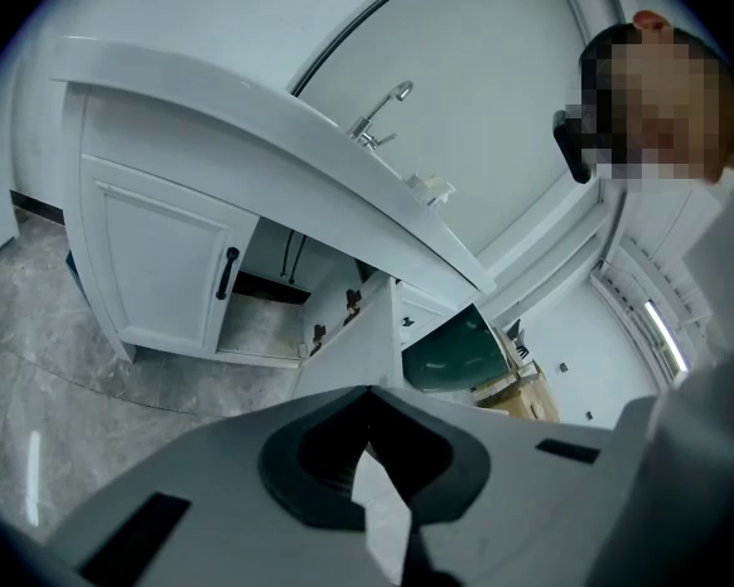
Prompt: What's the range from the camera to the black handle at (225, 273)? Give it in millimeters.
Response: 253 mm

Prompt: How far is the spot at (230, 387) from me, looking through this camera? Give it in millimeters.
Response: 559 mm

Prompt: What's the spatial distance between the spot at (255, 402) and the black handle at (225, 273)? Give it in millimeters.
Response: 582 mm

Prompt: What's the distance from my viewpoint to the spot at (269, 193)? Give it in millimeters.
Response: 207 mm

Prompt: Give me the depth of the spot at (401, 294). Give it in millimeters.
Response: 425 mm

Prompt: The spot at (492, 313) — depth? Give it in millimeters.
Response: 2150 mm

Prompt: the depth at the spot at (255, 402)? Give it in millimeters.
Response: 586 mm

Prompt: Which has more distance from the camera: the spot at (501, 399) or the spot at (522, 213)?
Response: the spot at (501, 399)

